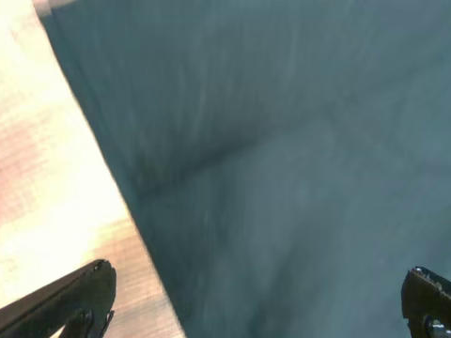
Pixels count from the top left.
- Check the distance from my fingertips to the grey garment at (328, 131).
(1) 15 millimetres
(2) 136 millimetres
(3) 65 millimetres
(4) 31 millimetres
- 2
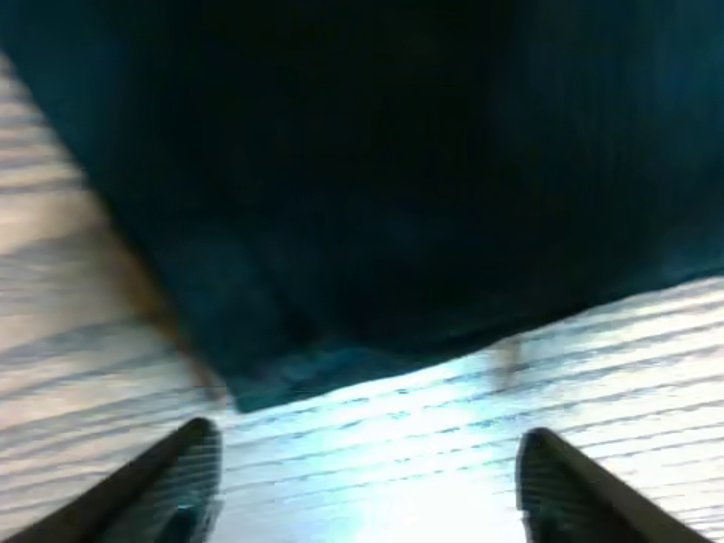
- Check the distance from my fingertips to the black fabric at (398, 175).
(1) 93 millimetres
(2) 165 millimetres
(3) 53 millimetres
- 3
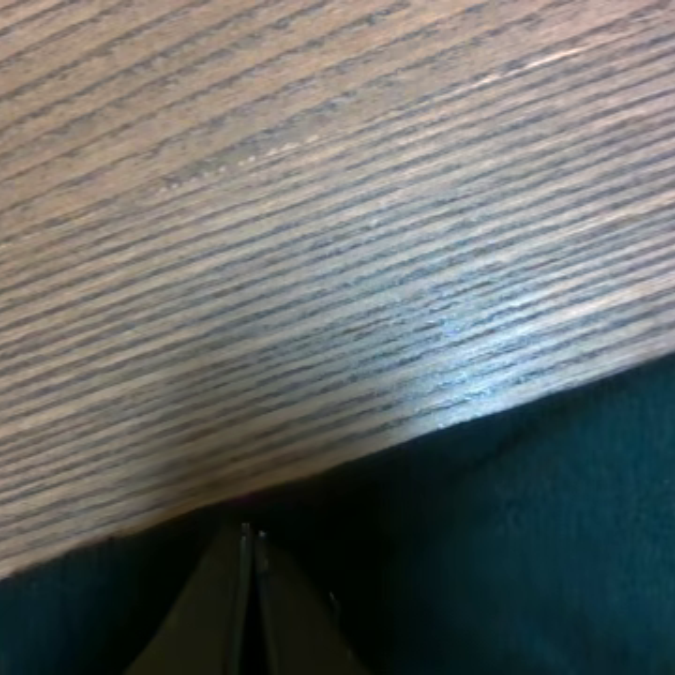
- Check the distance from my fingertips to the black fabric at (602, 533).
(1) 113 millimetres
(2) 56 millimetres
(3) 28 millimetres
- 2
